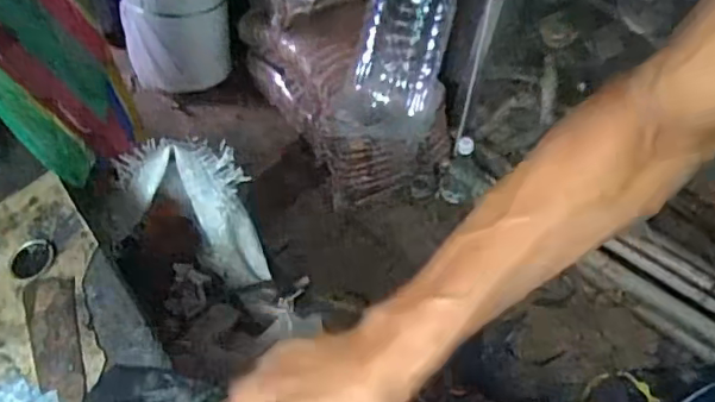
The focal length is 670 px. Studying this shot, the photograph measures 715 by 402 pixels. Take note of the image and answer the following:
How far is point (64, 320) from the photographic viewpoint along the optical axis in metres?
0.571

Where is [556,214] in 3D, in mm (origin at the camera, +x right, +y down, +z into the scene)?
(118, 8, 407)

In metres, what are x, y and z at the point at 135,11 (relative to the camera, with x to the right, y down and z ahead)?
(-0.605, -0.516, 1.788)

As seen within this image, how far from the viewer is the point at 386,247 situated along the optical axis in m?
1.584

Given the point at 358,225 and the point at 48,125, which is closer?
the point at 48,125

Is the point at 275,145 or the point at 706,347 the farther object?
the point at 275,145

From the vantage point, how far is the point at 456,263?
1.378 feet

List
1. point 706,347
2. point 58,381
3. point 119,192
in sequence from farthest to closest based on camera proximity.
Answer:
point 706,347 → point 119,192 → point 58,381

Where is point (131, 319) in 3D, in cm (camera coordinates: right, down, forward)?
(-19.5, 10.2, 56.5)

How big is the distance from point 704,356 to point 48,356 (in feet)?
4.201

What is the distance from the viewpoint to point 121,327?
0.563 m

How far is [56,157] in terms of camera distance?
2.220 feet

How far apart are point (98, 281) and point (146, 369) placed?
0.107 metres

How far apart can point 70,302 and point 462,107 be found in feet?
4.054

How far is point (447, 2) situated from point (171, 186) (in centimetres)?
84.7

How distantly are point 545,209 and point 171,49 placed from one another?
1648 mm

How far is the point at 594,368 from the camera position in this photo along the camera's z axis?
1407 millimetres

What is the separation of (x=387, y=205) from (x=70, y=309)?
108.3cm

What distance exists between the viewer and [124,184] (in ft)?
2.670

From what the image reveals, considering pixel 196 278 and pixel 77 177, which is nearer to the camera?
pixel 77 177

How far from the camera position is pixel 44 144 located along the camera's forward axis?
66.4 centimetres

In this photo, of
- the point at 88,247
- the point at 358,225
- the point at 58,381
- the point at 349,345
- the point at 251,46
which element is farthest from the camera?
the point at 251,46

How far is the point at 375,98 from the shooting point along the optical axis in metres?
1.510
